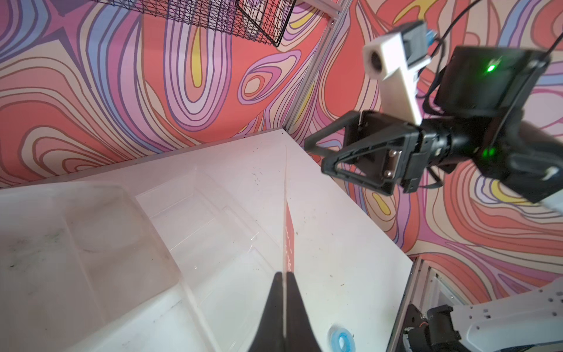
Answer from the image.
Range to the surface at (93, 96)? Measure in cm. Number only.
39.6
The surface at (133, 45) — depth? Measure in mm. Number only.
387
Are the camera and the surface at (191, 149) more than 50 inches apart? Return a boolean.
False
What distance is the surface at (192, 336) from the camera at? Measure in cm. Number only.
18.7
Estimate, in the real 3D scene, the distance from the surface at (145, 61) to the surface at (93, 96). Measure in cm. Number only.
12.1
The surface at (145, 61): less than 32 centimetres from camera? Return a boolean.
False
